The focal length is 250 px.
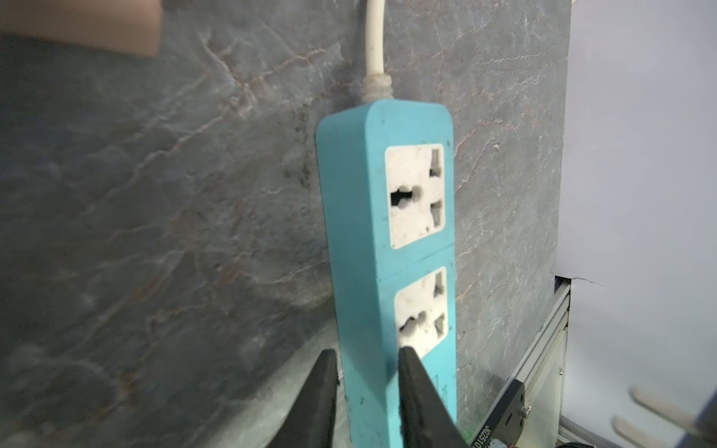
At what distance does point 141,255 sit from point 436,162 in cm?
10.1

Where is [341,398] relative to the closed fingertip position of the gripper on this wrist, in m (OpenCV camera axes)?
(-0.010, 0.031, 0.029)

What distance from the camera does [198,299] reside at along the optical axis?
80mm

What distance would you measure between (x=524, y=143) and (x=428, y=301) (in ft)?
0.661

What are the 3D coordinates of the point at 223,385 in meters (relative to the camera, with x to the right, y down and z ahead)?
(-0.049, 0.054, 0.088)

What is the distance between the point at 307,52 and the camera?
0.094m

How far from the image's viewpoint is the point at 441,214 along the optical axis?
0.108 metres

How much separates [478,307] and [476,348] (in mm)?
35

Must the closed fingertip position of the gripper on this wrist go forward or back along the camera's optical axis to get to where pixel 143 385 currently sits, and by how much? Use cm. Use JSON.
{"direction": "back", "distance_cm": 2.0}

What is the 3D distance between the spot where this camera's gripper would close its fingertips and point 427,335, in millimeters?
32

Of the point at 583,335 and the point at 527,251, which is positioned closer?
the point at 527,251

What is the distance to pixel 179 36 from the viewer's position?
7.1 centimetres

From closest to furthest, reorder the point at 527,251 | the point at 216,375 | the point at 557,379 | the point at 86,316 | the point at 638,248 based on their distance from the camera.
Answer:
1. the point at 86,316
2. the point at 216,375
3. the point at 527,251
4. the point at 638,248
5. the point at 557,379

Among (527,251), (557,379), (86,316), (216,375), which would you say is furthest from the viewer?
(557,379)

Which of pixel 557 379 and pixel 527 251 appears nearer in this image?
pixel 527 251

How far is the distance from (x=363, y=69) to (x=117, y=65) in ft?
0.270

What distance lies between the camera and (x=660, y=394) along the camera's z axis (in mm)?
385

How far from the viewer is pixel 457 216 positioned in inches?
6.82

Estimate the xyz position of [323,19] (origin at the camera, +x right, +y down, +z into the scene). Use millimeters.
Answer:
(-15, -72, 97)

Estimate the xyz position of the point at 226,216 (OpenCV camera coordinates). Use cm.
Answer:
(-4.5, -0.1, 8.3)

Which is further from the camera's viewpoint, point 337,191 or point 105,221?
point 337,191

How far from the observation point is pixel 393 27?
11.9 cm

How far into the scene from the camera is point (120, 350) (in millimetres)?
70

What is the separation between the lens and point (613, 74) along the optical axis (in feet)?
0.996

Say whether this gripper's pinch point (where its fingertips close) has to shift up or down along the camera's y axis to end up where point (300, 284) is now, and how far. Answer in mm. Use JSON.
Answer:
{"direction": "up", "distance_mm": 26}

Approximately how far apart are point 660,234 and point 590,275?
9.7 centimetres

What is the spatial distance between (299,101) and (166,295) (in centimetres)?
7.4
